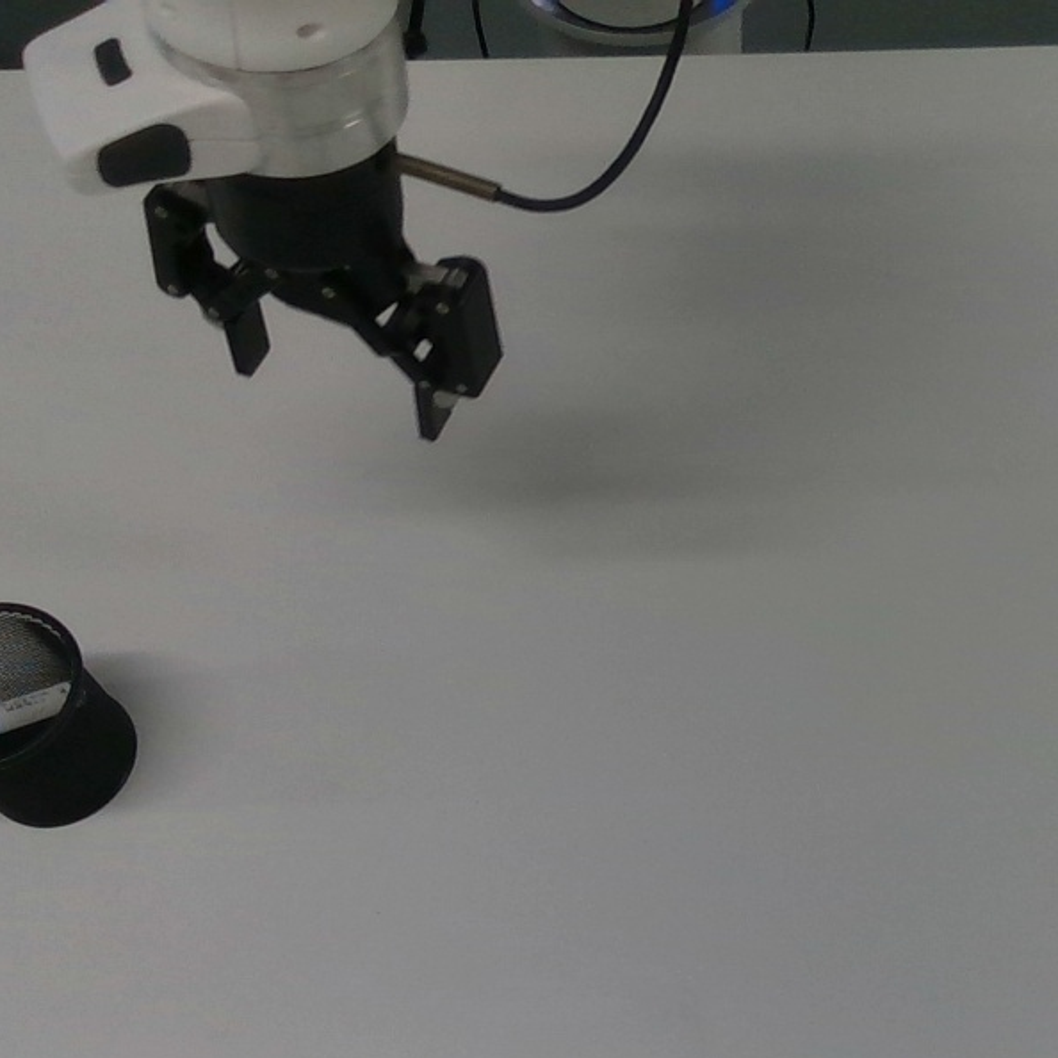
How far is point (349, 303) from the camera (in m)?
0.654
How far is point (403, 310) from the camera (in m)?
0.687
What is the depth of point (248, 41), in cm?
52.3
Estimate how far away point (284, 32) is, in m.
0.523
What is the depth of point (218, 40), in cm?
52.4
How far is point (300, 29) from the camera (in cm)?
52.5
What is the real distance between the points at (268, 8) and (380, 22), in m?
0.042
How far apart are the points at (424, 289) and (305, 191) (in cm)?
7.6
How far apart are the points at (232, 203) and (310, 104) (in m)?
0.071
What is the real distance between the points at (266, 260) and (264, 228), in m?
0.017
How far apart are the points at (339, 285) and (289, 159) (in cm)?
9.0
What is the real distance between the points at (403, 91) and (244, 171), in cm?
6.6
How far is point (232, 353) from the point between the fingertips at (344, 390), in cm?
5.2
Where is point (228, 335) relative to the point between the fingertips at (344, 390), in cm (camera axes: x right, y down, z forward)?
-4.5, -2.1, -2.5
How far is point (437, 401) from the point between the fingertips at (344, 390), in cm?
5.7
